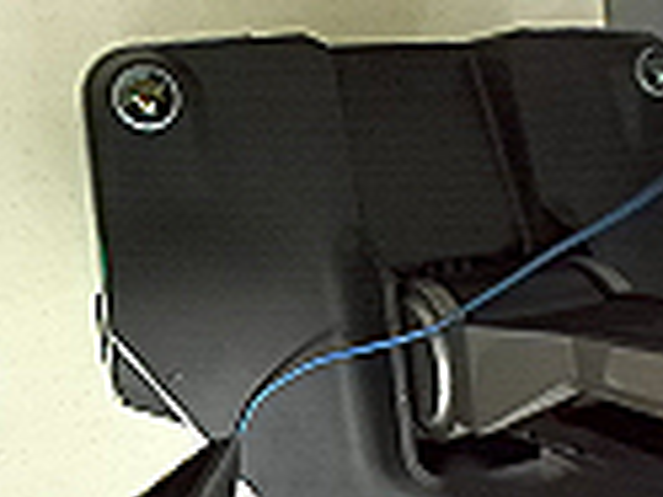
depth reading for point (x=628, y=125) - 541 mm
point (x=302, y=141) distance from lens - 436 mm
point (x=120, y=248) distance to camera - 390 mm
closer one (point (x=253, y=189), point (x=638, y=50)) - point (x=253, y=189)
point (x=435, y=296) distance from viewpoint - 373 mm
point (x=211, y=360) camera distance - 391 mm
